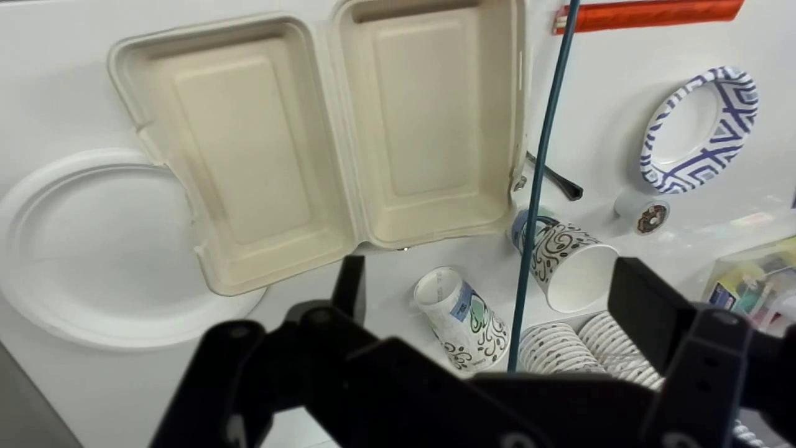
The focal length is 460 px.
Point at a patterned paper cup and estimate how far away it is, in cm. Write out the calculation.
Location: (470, 324)
Endpoints: (439, 341), (484, 300)
Apparent size = sqrt((484 - 439)**2 + (341 - 300)**2) = 61 px
True size ~ 7.2 cm
Distance from the camera = focal length * true size / apparent size = 460 * 7.2 / 61 = 54.3 cm
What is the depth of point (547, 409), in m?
0.087
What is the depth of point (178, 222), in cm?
42.6
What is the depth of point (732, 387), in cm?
8.4
